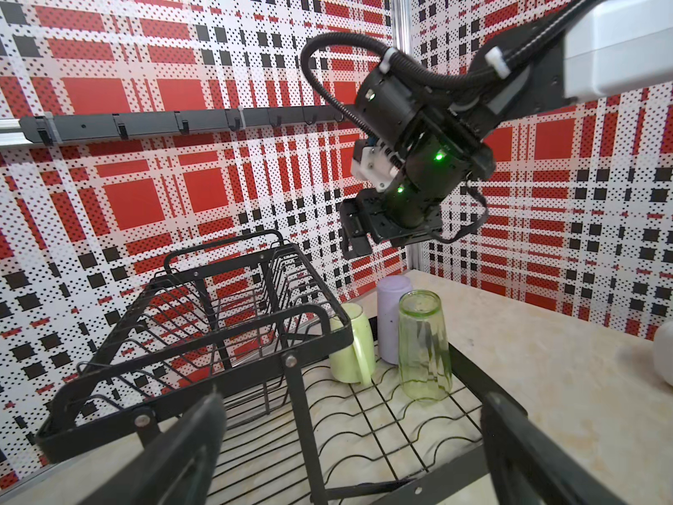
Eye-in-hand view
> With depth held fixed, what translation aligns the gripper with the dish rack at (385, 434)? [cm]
5.1 cm right and 31.2 cm down
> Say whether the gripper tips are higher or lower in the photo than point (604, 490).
higher
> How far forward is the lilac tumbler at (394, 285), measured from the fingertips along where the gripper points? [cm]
34.5 cm
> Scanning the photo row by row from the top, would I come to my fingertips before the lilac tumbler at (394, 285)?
no
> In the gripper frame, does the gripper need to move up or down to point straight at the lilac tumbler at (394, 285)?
down
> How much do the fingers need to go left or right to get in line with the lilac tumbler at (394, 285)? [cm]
7.7 cm right
